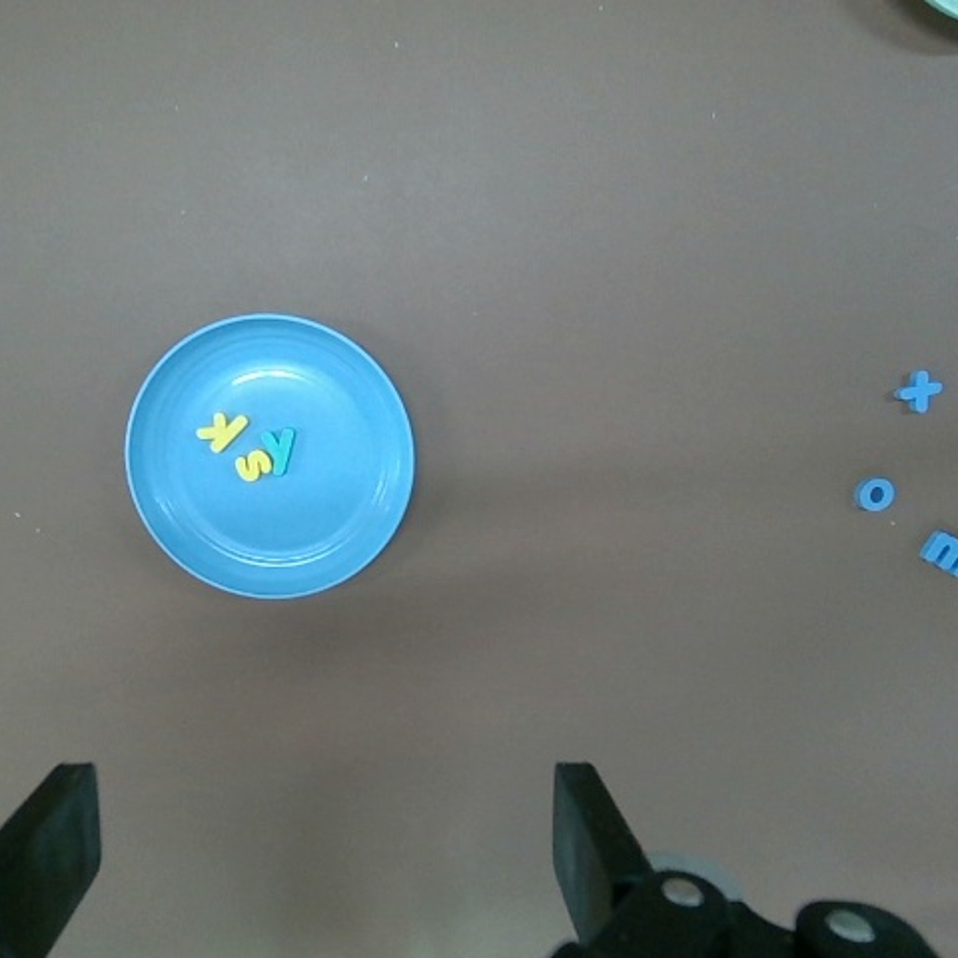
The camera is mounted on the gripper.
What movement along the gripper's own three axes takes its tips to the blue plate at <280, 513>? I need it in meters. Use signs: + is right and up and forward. -0.06, 0.01, 0.39
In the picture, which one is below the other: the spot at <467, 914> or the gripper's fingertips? the spot at <467, 914>
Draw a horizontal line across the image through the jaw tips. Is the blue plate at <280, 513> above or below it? above
